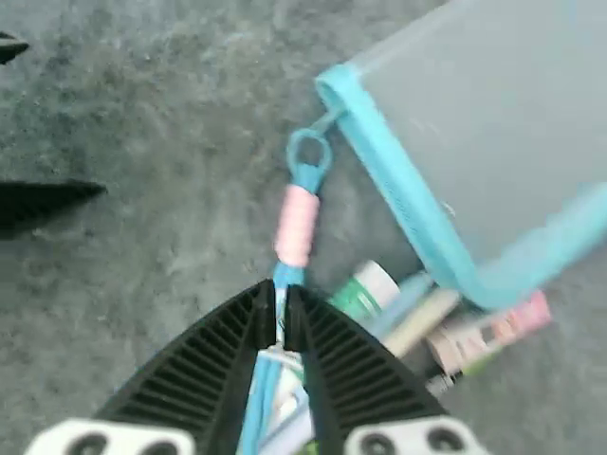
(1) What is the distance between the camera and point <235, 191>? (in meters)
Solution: Depth: 0.196 m.
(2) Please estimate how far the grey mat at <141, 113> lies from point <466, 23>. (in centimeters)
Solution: About 15.9 cm apart.
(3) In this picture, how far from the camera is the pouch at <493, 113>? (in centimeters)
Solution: Roughly 21.5 cm.
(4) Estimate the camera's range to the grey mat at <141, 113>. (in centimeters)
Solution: 18.8 cm or so.
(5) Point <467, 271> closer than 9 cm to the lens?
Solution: No.
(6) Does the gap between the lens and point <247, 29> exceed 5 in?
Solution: Yes.
